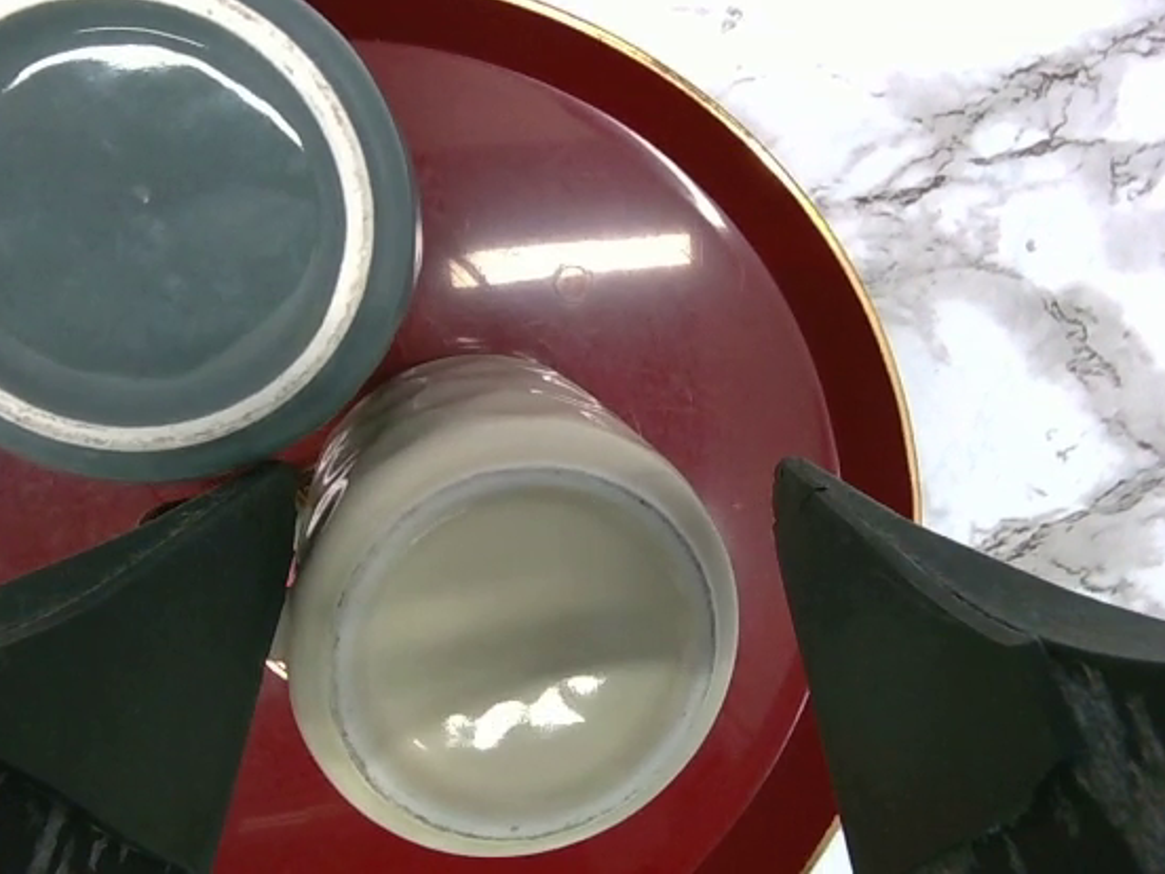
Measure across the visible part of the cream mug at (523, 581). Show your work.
Real size ≈ 7.6 cm
Edge pixels: (348, 801), (639, 437)
Apparent size = √((639 - 348)² + (801 - 437)²) = 466 px
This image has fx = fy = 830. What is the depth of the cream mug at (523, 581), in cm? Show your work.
Distance = focal length × real size / apparent size = 830 × 7.6 / 466 = 13.5 cm
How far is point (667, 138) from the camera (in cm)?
22.0
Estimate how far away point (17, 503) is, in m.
0.20
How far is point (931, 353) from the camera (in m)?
0.26
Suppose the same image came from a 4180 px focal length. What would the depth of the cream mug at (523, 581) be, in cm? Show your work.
Distance = focal length × real size / apparent size = 4180 × 7.6 / 466 = 68.2 cm
